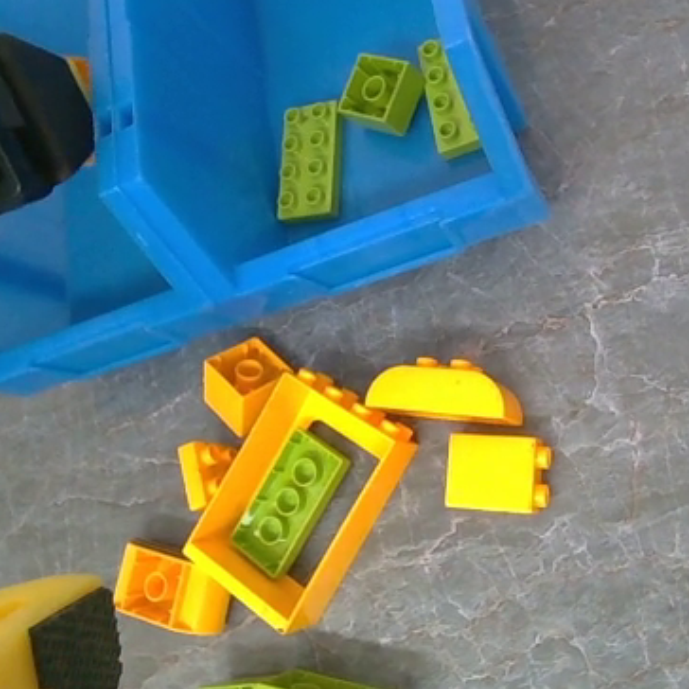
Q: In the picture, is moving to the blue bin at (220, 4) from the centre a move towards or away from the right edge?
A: Away from.
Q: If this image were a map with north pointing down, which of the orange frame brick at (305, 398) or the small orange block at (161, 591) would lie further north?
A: The small orange block.
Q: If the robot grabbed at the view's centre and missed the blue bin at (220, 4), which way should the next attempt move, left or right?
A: Left.
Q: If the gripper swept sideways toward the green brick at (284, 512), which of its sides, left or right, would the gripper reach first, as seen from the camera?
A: Right.
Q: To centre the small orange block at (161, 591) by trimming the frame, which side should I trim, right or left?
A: Right.
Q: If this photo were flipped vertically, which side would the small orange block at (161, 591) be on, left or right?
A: Left.
